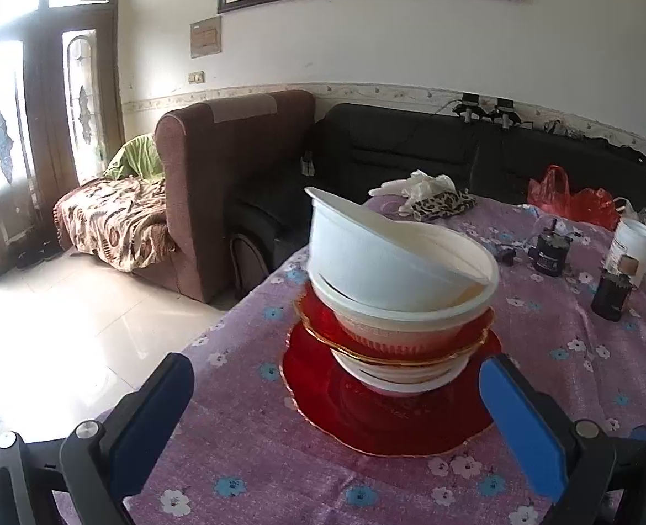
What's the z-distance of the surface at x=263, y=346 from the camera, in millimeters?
Somewhere near 344 mm.
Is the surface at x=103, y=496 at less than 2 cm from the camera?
No.
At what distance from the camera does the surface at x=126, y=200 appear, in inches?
Roughly 70.4 in.
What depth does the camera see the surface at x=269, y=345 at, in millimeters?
Roughly 346 mm.
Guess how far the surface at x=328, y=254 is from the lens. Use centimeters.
About 22.3 cm.
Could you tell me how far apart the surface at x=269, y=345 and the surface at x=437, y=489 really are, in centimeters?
Just about 21.7 cm.
